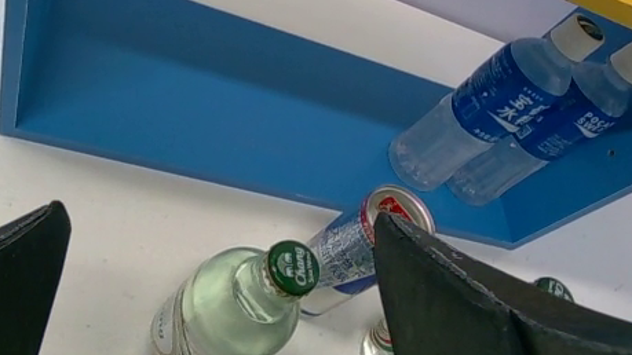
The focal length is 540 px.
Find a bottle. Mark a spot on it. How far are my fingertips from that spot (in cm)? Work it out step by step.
Where the fingertips would meet: pixel (218, 221), depth: about 14.9 cm
Bottle: pixel (234, 313), depth: about 26.8 cm
Ahead = object depth - fingertip depth = 26.8 - 14.9 = 11.9 cm
Right of the fingertips: about 0.3 cm
Down from the fingertips: about 6.0 cm
Total distance = sqrt(ahead^2 + right^2 + down^2) = sqrt(11.9^2 + 0.3^2 + 6.0^2) = 13.3 cm
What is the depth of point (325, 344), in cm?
42.3
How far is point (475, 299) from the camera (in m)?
0.086
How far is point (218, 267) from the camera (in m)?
0.284
